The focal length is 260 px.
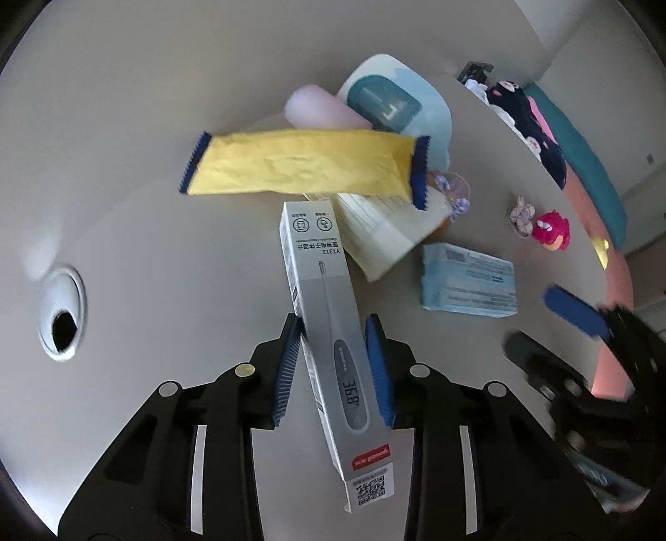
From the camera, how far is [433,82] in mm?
287

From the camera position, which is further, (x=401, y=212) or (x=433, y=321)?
(x=433, y=321)

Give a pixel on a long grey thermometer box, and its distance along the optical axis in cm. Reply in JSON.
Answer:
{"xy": [329, 328], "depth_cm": 11.1}

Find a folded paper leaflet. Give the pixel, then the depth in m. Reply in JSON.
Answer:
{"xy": [382, 229], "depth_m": 0.129}

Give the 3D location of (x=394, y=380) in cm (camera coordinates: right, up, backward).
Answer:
(1.9, -3.5, -7.3)

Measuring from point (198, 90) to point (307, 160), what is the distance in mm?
99

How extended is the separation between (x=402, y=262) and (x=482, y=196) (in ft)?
0.423

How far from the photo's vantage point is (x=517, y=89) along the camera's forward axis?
37.8cm

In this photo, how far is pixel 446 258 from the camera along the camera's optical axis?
150mm

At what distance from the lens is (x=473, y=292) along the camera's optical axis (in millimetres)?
148

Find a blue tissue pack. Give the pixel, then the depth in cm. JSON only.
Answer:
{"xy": [468, 280], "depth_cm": 15.0}

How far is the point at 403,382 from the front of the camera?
0.239 feet

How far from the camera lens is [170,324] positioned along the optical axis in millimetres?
124

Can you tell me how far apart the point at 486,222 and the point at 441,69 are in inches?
11.40

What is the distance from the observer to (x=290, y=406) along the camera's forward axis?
0.127 meters

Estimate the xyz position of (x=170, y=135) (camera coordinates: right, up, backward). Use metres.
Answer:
(-0.114, 0.093, -0.135)

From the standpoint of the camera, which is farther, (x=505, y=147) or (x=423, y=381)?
(x=505, y=147)

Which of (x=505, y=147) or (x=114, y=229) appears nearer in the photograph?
(x=114, y=229)

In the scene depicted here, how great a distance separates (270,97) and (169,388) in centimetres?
21.0

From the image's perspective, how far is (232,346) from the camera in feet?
0.426

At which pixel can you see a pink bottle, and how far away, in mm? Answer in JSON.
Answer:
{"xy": [319, 107], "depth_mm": 154}
